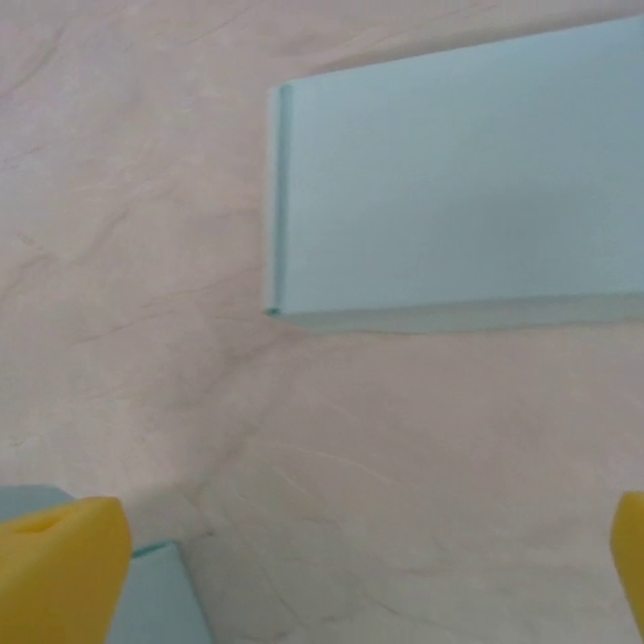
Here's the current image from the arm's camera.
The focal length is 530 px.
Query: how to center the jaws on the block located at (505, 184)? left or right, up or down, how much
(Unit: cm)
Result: right 5 cm, up 3 cm
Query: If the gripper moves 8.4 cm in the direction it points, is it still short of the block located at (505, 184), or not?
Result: yep
